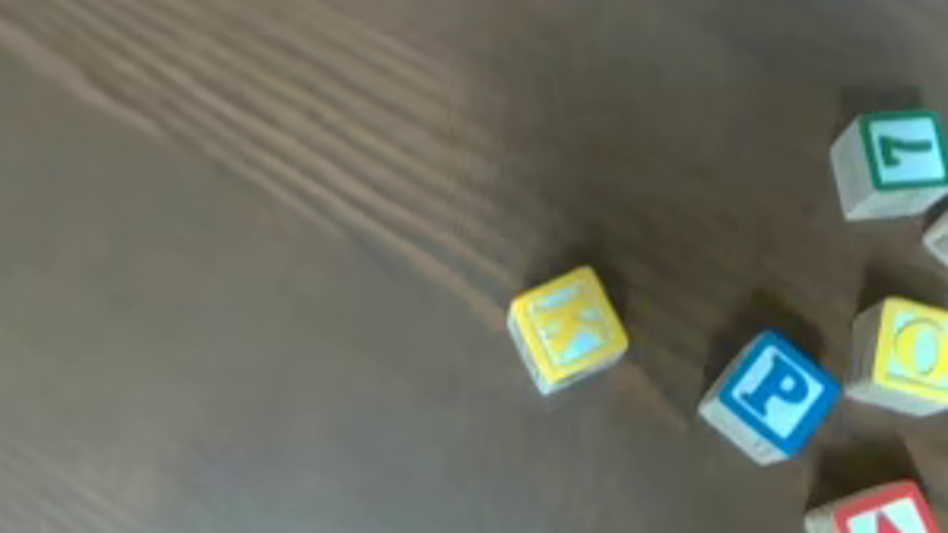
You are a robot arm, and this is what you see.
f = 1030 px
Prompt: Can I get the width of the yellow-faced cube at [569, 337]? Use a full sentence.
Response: The yellow-faced cube at [569, 337] has a width of 3.3 centimetres.

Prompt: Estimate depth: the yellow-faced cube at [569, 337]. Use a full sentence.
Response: The range from the camera to the yellow-faced cube at [569, 337] is 33.8 centimetres.

